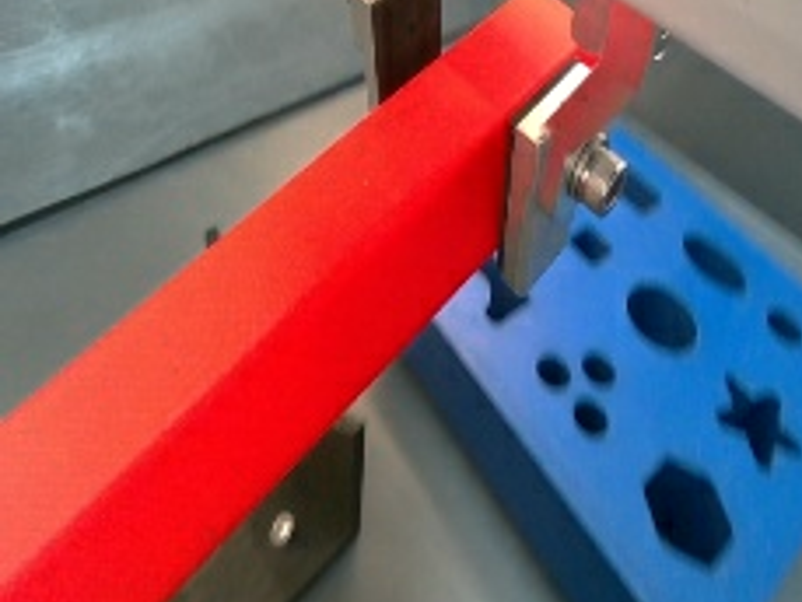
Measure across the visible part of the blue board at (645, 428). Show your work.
True size ≈ 22.8 cm
Edges: (532, 544), (792, 279)
Apparent size = √((792 − 532)² + (544 − 279)²) = 371 px
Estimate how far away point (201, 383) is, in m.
0.101
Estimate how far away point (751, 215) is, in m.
0.486
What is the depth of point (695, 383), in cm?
30.1
